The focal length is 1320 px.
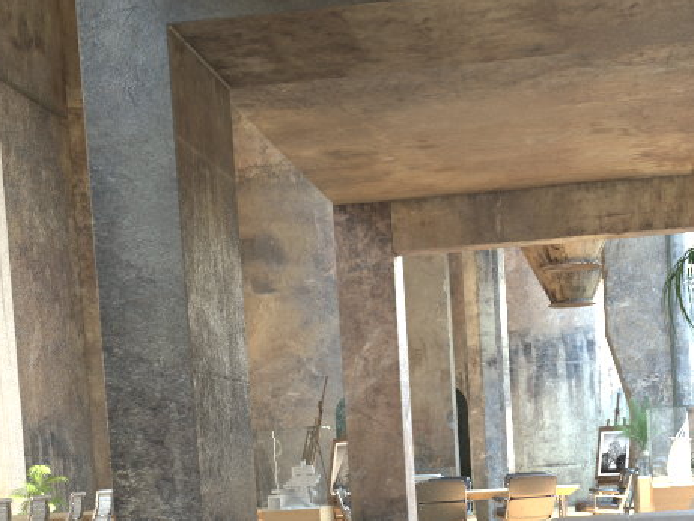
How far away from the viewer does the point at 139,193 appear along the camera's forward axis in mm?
6591

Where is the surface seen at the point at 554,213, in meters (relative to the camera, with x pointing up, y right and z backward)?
(0.47, 2.13, -13.94)

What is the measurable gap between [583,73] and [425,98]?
3.95 ft

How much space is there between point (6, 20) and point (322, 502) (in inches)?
458

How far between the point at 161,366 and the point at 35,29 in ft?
76.3

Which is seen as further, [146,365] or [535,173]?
[535,173]

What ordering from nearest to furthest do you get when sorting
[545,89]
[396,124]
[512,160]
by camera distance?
[545,89] < [396,124] < [512,160]

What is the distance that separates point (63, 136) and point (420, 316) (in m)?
11.4

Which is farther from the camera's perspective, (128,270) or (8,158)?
(8,158)

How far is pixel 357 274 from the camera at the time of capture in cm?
1422

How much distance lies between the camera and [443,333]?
2096 cm

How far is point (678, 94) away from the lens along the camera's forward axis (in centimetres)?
1073

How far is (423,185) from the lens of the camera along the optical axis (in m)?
13.6

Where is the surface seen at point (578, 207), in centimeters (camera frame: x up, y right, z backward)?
(53, 237, -1391)

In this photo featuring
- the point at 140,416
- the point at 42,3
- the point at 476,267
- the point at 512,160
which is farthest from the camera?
the point at 42,3

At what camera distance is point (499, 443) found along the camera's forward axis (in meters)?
19.9

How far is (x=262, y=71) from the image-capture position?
7479 mm

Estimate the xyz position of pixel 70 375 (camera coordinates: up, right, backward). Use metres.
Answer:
(-2.39, -5.77, -27.90)

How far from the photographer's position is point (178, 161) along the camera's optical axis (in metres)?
6.59

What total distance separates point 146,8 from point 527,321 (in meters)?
21.1

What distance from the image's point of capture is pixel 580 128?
459 inches

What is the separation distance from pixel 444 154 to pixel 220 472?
6.11 m

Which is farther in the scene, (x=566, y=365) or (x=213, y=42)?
(x=566, y=365)
